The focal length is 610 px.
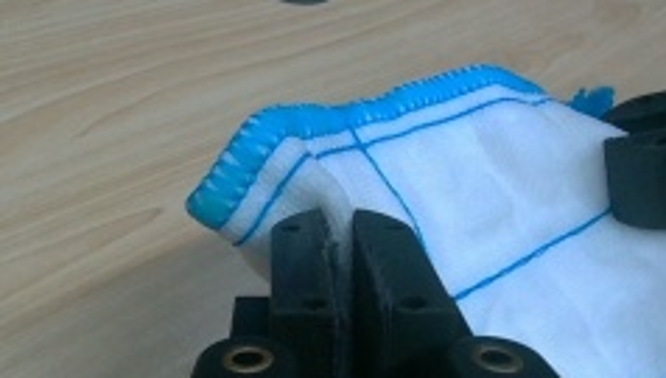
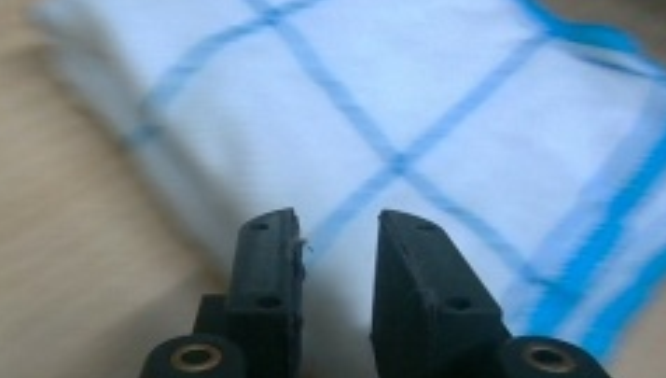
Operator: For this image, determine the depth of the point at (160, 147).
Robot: Around 5.2 inches
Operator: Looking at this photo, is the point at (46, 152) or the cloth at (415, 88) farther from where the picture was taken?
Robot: The cloth at (415, 88)
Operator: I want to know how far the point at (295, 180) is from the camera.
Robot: Around 5.0 inches
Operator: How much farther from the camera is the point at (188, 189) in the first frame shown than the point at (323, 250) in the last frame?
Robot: 4.3 inches
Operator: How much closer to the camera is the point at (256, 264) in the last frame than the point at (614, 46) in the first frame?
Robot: 10.7 inches
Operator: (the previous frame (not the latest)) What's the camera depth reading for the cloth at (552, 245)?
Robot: Around 5.1 inches
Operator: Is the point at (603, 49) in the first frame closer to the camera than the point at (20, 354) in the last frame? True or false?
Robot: False
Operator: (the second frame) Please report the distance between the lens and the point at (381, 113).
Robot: Around 5.8 inches
